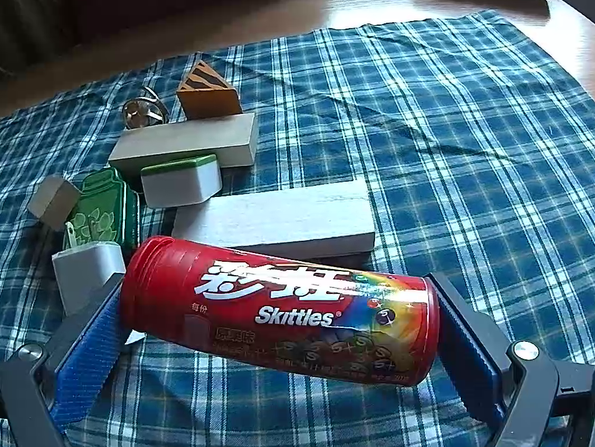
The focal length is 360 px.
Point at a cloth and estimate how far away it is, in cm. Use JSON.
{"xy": [483, 143], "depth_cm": 18.2}
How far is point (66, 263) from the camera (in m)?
0.129
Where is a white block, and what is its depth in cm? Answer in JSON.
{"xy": [279, 222], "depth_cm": 15.5}
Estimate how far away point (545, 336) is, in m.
0.105
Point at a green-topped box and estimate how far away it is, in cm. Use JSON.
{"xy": [181, 181], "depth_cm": 15.7}
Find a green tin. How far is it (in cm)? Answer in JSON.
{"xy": [102, 216], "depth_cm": 16.8}
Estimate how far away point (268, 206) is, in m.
0.162
